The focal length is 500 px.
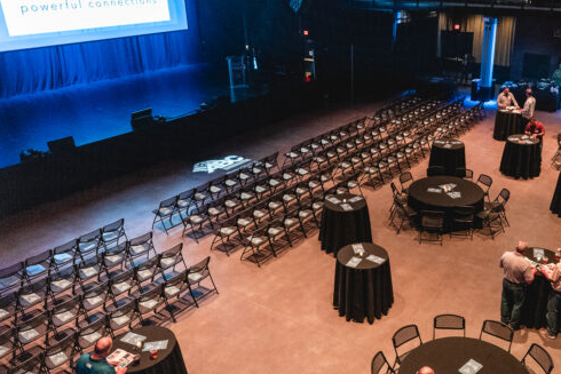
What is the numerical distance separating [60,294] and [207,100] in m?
10.9

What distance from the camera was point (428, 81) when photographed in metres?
19.7

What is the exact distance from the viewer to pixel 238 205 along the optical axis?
10.4m

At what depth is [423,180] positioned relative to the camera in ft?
32.0

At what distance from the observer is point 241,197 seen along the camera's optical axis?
10.4 m

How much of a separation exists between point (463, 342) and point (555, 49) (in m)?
18.4

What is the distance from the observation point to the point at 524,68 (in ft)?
66.4

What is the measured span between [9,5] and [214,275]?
11522 millimetres

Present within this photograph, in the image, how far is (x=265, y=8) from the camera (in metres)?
22.9

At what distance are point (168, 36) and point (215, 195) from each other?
47.1 feet

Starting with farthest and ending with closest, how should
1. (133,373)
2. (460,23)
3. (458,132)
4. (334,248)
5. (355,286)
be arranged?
(460,23) → (458,132) → (334,248) → (355,286) → (133,373)

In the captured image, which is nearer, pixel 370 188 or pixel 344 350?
pixel 344 350

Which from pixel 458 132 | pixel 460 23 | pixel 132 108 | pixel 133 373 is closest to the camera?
pixel 133 373

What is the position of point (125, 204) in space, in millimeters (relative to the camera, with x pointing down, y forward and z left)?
(379, 11954, 3267)

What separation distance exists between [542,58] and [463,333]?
57.8ft

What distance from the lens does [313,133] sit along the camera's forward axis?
1619 centimetres

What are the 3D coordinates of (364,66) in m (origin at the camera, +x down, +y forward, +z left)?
(-5.33, 21.62, -3.85)

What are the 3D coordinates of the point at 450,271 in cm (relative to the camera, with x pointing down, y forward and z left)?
(144, 802, -291)

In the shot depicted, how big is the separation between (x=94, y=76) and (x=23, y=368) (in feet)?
55.2

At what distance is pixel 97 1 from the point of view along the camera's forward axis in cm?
1725

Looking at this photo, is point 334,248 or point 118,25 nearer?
point 334,248

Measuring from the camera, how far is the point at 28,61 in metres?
19.3

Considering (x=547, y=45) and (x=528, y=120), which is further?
(x=547, y=45)
